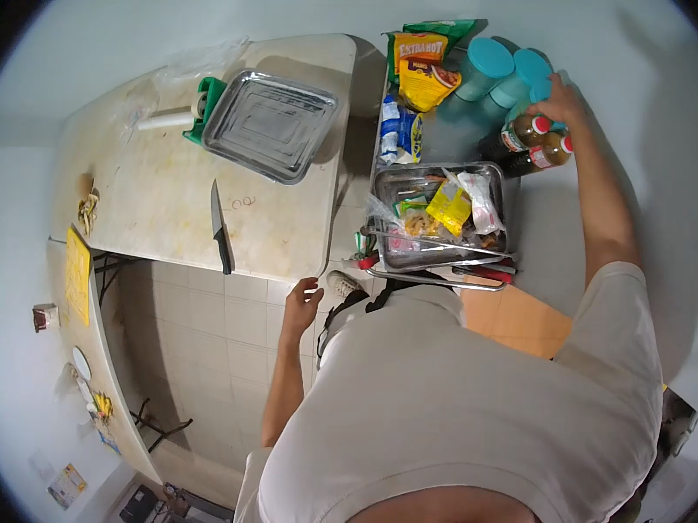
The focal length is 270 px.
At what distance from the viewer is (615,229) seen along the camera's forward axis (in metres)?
0.207

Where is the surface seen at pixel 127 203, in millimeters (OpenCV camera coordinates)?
(-830, -227, 735)

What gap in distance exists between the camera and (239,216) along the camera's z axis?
28.21 inches

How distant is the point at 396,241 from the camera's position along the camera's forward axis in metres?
0.665

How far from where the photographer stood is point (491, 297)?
55.60 inches

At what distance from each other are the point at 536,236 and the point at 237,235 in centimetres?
82.2

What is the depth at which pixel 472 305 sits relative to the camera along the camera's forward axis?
143.2 centimetres

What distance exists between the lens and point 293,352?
0.499m

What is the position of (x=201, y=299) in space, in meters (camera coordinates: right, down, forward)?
(-0.985, 0.244, 1.589)

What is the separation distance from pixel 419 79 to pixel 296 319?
0.588 metres

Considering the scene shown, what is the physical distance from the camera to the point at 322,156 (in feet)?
2.119

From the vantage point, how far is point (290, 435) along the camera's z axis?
226 millimetres

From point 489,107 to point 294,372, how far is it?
0.854 m

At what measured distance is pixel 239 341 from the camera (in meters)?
1.641

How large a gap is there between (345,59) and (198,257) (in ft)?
2.373

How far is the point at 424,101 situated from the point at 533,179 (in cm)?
36.9

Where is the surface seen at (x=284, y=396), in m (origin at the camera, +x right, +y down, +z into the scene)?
(-0.123, 0.251, 0.447)
